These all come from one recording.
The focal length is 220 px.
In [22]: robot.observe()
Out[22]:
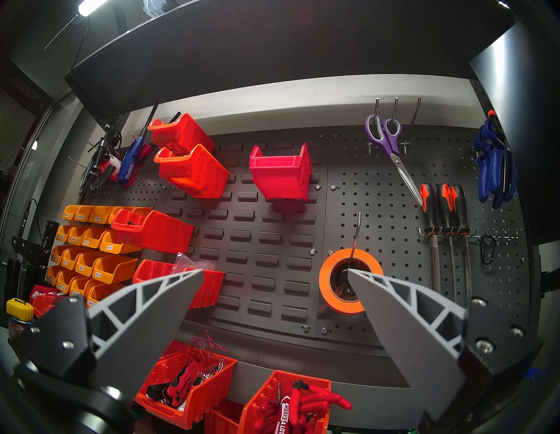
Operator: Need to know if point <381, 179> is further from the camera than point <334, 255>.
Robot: yes
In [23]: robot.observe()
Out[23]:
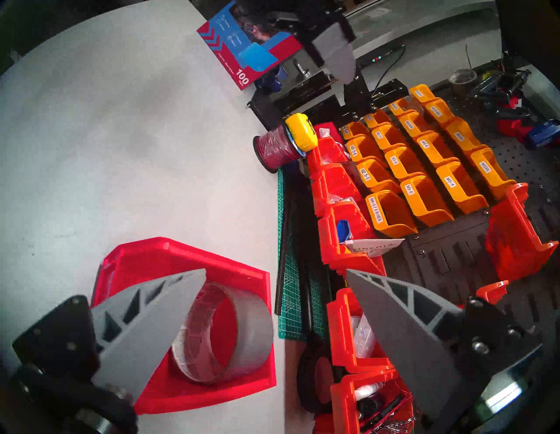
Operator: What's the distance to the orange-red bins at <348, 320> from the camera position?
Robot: approximately 0.261 meters
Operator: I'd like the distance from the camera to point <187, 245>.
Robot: approximately 0.154 meters
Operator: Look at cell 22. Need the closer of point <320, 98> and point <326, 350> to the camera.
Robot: point <326, 350>
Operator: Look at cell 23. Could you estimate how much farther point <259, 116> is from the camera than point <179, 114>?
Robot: approximately 0.251 meters
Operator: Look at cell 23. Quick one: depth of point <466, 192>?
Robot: approximately 0.385 meters
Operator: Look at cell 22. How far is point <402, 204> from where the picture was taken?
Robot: approximately 0.433 meters
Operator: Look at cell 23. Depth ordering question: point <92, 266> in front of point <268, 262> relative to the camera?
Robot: yes
